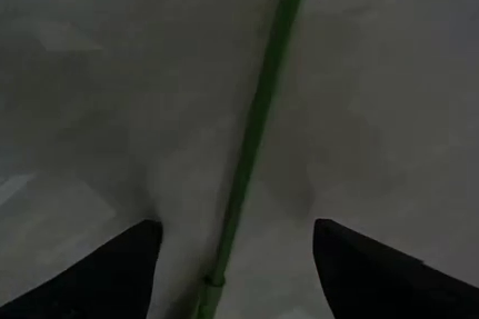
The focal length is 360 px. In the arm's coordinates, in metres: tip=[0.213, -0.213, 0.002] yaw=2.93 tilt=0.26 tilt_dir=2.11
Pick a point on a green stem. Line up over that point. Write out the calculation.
Green stem: at (250, 158)
Going straight down, the gripper lands at: (228, 215)
Gap right in the picture: about 0.006 m
Gap up in the picture: about 0.022 m
Picture right, in the arm's axes = (cos(yaw), sin(yaw)) = (cos(2.93), sin(2.93)) = (-0.978, 0.210)
Picture up, in the arm's axes = (-sin(yaw), cos(yaw)) = (-0.210, -0.978)
Move = gap right * picture right + gap up * picture up = 0.006 * (-0.978, 0.210) + 0.022 * (-0.210, -0.978) = (-0.010, -0.020) m
Target = tip + move = (0.213, -0.213) + (-0.010, -0.020) = (0.203, -0.233) m
Distance to move = sqrt((-0.010)^2 + (-0.020)^2) = 0.022 m
Lined up to begin with (within 0.02 m)? 0.022 >= 0.02, so no
